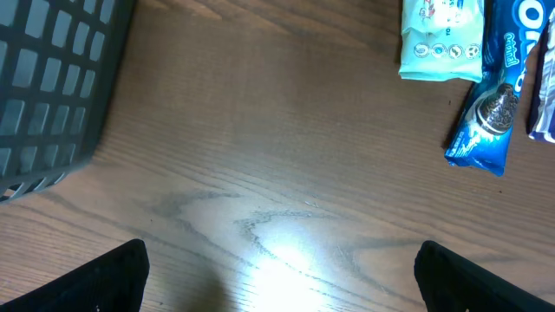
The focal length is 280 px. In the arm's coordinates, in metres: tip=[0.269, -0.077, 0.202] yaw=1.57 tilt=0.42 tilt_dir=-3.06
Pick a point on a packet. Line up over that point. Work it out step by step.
Packet: at (442, 33)
Where the gripper would land: (285, 180)
Gap right in the image ≈ 0.145 m
Gap up in the image ≈ 0.143 m
Image right, in the arm's axes = (cos(yaw), sin(yaw)) = (cos(1.57), sin(1.57)) = (0.001, 1.000)
Image up, in the arm's axes = (-sin(yaw), cos(yaw)) = (-1.000, 0.001)
Move = gap right × image right + gap up × image up = 0.145 × (0.001, 1.000) + 0.143 × (-1.000, 0.001) = (-0.143, 0.145) m
New position = tip + move = (0.269, -0.077) + (-0.143, 0.145) = (0.126, 0.068) m
Distance to move = √((-0.143)² + 0.145²) = 0.204 m
Lined up already (within 0.02 m)? 0.204 ≥ 0.02, so no
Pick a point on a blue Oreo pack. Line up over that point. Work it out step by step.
Blue Oreo pack: at (519, 17)
Where the gripper would land: (285, 180)
Gap right in the image ≈ 0.203 m
Gap up in the image ≈ 0.151 m
Image right, in the arm's axes = (cos(yaw), sin(yaw)) = (cos(1.57), sin(1.57)) = (0.001, 1.000)
Image up, in the arm's axes = (-sin(yaw), cos(yaw)) = (-1.000, 0.001)
Move = gap right × image right + gap up × image up = 0.203 × (0.001, 1.000) + 0.151 × (-1.000, 0.001) = (-0.151, 0.203) m
New position = tip + move = (0.269, -0.077) + (-0.151, 0.203) = (0.118, 0.126) m
Distance to move = √((-0.151)² + 0.203²) = 0.253 m
Lined up already (within 0.02 m)? 0.253 ≥ 0.02, so no
